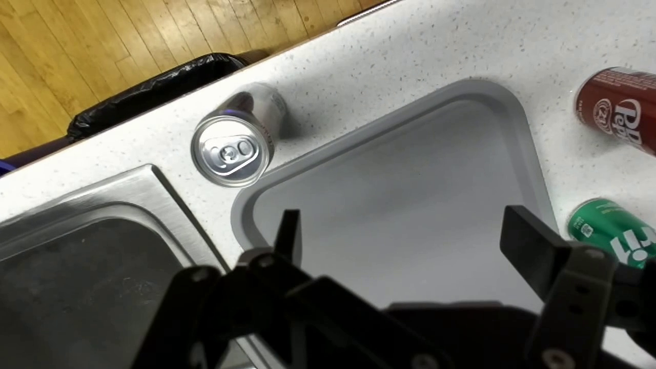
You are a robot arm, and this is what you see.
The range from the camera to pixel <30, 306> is 44.9cm.
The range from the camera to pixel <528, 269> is 13.9cm.
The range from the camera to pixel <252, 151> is 25.6cm.
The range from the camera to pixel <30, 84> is 112.3cm.
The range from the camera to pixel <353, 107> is 34.8cm.
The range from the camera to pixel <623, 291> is 11.1cm.
